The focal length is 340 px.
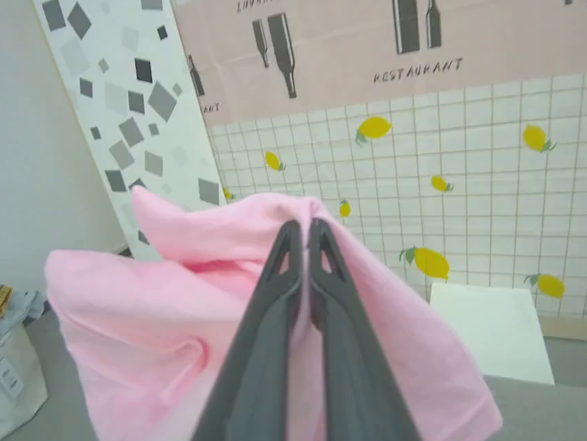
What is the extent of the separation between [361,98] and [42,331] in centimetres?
149.4

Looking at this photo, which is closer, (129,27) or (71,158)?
(129,27)

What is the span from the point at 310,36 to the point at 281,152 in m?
0.286

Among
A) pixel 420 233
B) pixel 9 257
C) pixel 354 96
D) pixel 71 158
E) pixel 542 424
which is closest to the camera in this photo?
pixel 542 424

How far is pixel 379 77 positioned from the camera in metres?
0.720

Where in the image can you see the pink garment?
[162,304]

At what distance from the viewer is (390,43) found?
68.2 cm

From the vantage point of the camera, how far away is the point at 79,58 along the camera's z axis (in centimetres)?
98.8

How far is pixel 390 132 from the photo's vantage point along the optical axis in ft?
2.502

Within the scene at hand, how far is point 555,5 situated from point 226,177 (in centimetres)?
83.0

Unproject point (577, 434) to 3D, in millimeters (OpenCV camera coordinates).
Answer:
(264, 200, 306)

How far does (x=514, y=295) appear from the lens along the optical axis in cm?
79.2

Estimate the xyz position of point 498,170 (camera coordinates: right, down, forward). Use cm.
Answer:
(43.5, -10.7, 71.0)

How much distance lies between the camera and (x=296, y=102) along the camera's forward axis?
2.666ft

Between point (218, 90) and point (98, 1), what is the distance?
418 mm

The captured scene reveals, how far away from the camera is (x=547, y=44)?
0.587 metres

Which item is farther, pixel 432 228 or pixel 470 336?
pixel 432 228

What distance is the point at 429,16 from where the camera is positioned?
63.7 centimetres
